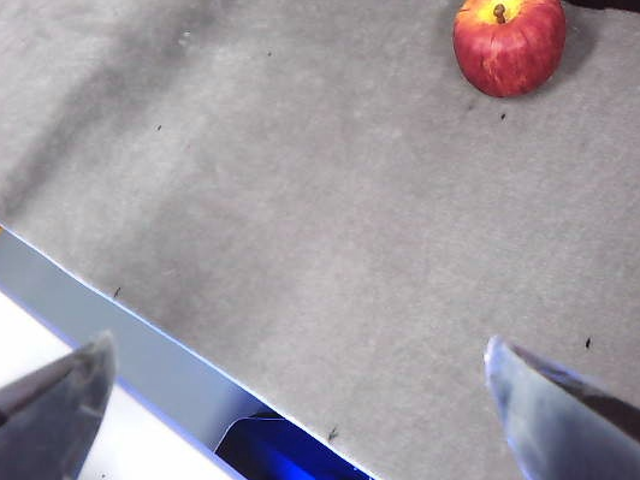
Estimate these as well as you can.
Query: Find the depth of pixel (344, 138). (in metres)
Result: It's 0.429 metres away.
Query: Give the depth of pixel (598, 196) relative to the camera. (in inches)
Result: 13.7 inches.
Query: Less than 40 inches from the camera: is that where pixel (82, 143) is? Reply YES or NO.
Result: YES
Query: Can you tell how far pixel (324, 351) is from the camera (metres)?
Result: Close to 0.371 metres.
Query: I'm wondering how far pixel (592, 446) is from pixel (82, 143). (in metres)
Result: Straight line: 0.534 metres.
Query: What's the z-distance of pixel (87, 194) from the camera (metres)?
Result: 0.503 metres.
